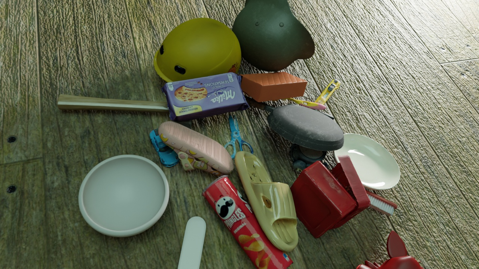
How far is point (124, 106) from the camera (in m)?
0.83
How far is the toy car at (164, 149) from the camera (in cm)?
82.2
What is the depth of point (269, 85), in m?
0.90
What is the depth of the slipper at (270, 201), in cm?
75.7
